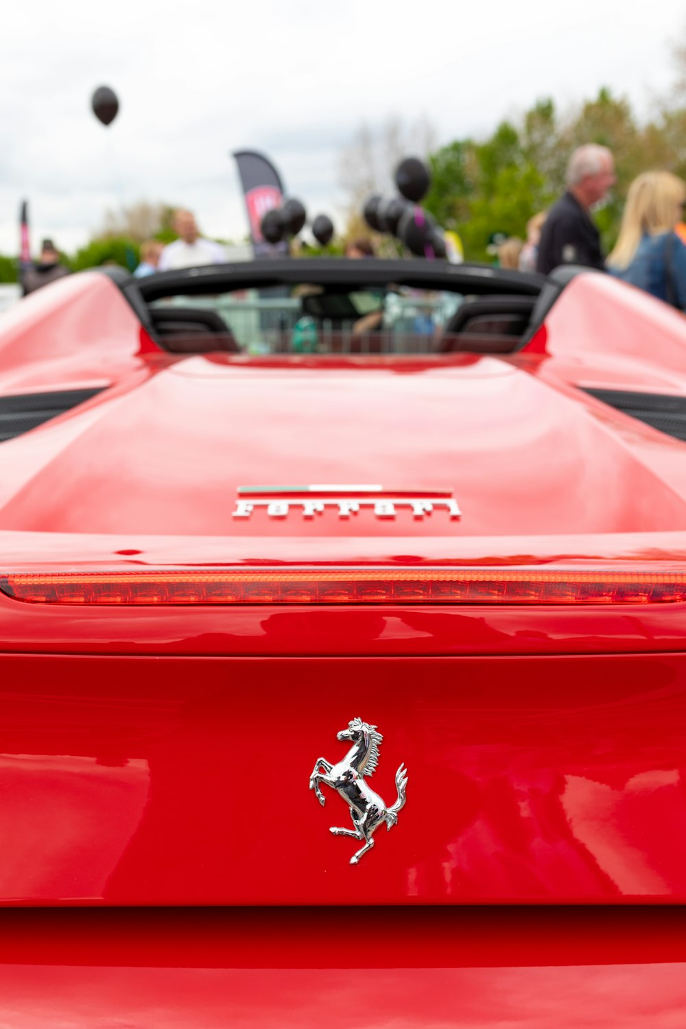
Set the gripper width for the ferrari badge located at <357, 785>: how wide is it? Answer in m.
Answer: About 0.07 m, judging by the image.
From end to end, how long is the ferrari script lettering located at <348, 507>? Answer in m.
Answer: It's about 0.17 m long.
